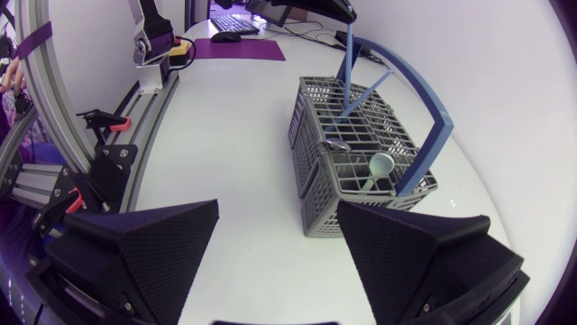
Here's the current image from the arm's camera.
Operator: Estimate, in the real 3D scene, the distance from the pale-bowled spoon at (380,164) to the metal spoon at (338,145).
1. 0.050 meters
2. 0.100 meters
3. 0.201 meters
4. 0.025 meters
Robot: 1.
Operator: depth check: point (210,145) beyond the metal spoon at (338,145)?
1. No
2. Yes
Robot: 2.
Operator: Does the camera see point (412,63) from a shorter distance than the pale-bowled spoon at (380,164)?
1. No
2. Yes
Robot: 1.
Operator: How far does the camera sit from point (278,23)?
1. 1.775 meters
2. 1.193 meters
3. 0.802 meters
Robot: 3.
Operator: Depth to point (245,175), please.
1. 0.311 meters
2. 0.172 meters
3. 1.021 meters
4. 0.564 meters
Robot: 1.
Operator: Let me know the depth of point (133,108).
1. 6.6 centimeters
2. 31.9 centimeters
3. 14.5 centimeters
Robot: 2.
